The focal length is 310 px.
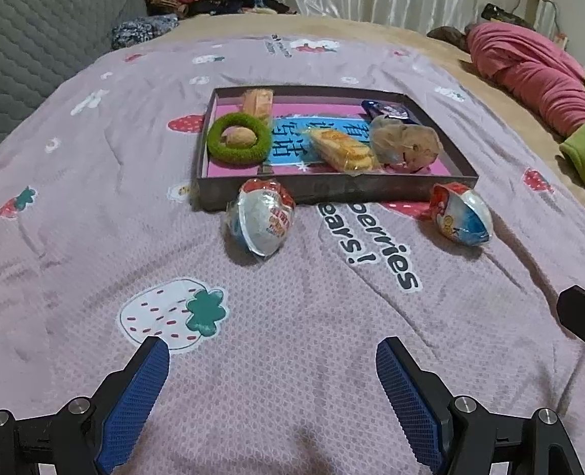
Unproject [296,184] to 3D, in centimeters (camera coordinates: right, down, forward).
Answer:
(0.4, -4.9, 28.7)

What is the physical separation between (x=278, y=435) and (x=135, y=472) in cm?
8.8

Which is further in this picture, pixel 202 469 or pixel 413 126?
pixel 413 126

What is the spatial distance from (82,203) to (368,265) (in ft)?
0.937

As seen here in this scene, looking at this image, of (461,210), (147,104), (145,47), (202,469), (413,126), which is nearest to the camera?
(202,469)

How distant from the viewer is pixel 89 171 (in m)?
0.311

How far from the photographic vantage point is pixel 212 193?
0.919 feet

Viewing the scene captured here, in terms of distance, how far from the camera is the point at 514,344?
0.188 m

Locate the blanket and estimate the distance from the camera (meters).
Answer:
[306,365], 0.183 meters

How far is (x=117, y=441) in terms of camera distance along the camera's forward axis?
6.2 centimetres

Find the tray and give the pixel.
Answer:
(331, 193)

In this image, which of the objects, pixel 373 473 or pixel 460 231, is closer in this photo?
pixel 373 473

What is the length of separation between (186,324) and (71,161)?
29.5 cm

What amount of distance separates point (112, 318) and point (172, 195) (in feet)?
0.469

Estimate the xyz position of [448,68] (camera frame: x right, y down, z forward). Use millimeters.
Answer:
(498, -542, 797)

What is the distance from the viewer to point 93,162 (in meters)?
0.324

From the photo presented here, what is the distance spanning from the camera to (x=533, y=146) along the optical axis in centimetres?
48.2

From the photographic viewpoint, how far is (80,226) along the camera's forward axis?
0.250m

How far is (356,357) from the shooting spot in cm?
18.7
